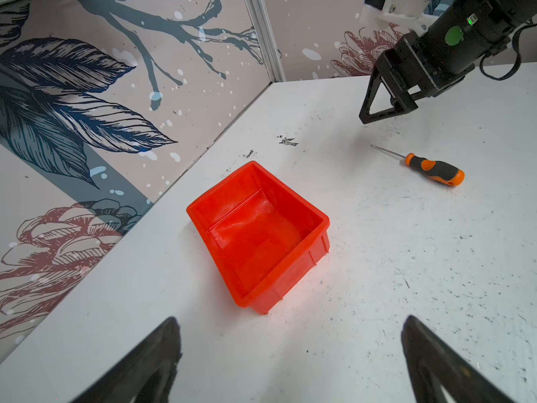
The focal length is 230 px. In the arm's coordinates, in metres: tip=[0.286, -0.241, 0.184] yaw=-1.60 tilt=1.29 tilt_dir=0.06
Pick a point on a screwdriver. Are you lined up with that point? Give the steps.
Screwdriver: pixel (441, 171)
Where the gripper would land if lowered vertically: (343, 394)
Offset right in the picture ≈ 0.179 m
Offset up in the picture ≈ 0.213 m
Picture right, in the arm's axes = (cos(yaw), sin(yaw)) = (cos(-1.60), sin(-1.60)) = (-0.029, -1.000)
Picture up, in the arm's axes = (-sin(yaw), cos(yaw)) = (1.000, -0.029)
Move = offset right · picture right + offset up · picture up = 0.179 · (-0.029, -1.000) + 0.213 · (1.000, -0.029) = (0.208, -0.185) m
Target = tip + move = (0.286, -0.241) + (0.208, -0.185) = (0.494, -0.426) m
Distance to move = √(0.208² + (-0.185)²) = 0.278 m
Lined up (within 0.02 m)? 0.278 ≥ 0.02, so no
